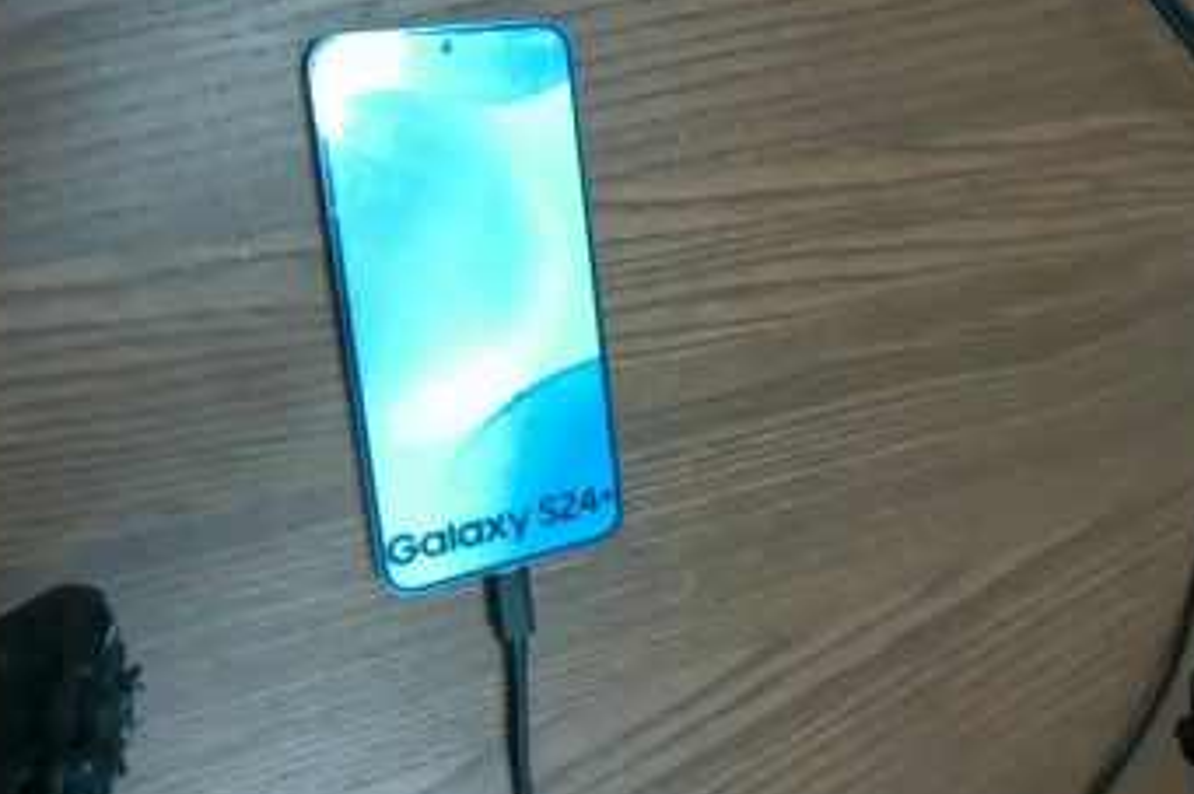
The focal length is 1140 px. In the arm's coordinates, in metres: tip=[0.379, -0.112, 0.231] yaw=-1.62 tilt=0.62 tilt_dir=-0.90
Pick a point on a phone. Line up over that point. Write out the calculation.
Phone: at (442, 103)
Spot straight below the gripper: (257, 323)
Error right in the image ≈ 0.049 m
Error up in the image ≈ 0.059 m
Image right, in the arm's axes = (cos(yaw), sin(yaw)) = (cos(-1.62), sin(-1.62)) = (-0.049, -0.999)
Image up, in the arm's axes = (-sin(yaw), cos(yaw)) = (0.999, -0.049)
Move = error right * image right + error up * image up = 0.049 * (-0.049, -0.999) + 0.059 * (0.999, -0.049) = (0.057, -0.052) m
Target = tip + move = (0.379, -0.112) + (0.057, -0.052) = (0.436, -0.164) m
Distance to move = sqrt(0.057^2 + (-0.052)^2) = 0.077 m
Lined up before moving (within 0.02 m)? 0.077 >= 0.02, so no
